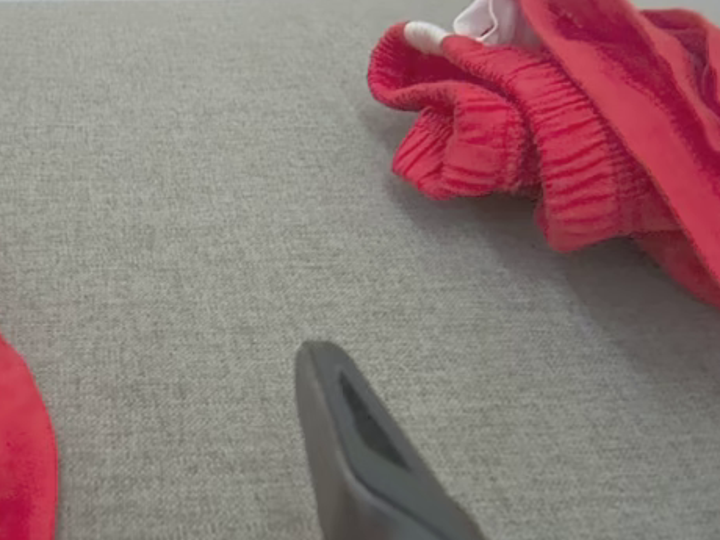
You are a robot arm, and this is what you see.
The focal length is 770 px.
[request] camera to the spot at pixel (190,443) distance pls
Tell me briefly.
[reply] In camera coordinates, the spot at pixel (190,443) has a depth of 14.5 centimetres.
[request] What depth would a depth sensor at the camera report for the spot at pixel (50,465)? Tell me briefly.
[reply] The range from the camera to the spot at pixel (50,465) is 12.8 centimetres.
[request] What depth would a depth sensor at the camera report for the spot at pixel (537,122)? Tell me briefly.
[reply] The estimated depth of the spot at pixel (537,122) from the camera is 19.4 centimetres.
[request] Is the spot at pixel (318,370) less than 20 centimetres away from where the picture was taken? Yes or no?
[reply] Yes
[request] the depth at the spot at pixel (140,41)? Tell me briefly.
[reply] In camera coordinates, the spot at pixel (140,41) has a depth of 30.4 centimetres.
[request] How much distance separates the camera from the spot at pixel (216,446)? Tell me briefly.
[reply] In camera coordinates, the spot at pixel (216,446) has a depth of 14.6 centimetres.
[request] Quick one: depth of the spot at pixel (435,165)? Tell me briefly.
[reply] The z-distance from the camera to the spot at pixel (435,165) is 21.1 centimetres.
